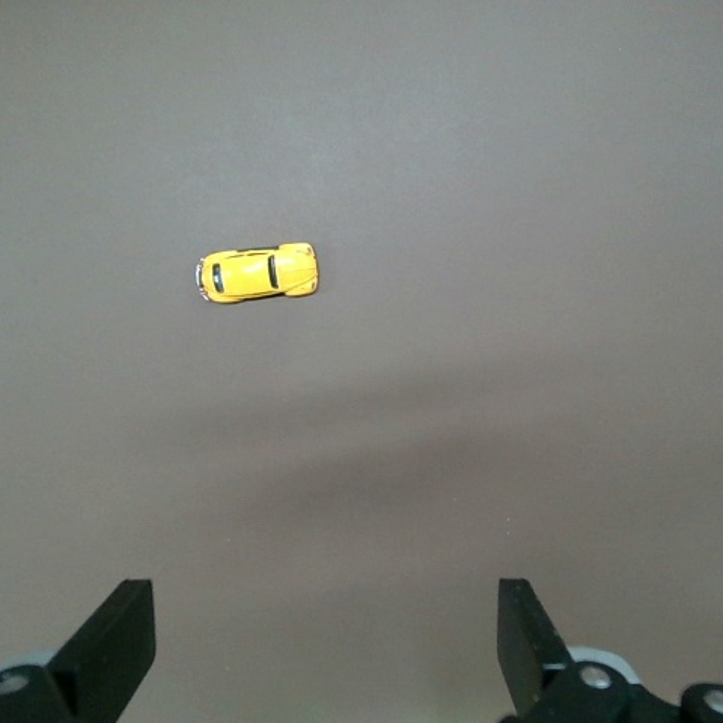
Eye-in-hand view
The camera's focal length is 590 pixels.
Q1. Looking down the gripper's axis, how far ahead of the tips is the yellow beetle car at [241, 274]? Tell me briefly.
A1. Estimated 36.9 cm.

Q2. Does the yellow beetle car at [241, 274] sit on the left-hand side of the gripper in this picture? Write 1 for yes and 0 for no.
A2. 1

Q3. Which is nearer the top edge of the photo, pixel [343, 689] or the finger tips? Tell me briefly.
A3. The finger tips are closer to the top edge than pixel [343, 689].

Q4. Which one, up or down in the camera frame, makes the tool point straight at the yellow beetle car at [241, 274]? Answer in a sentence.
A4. Move the hand up.

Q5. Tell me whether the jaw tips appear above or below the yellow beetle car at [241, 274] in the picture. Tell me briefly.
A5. The jaw tips appear below the yellow beetle car at [241, 274] in the picture.

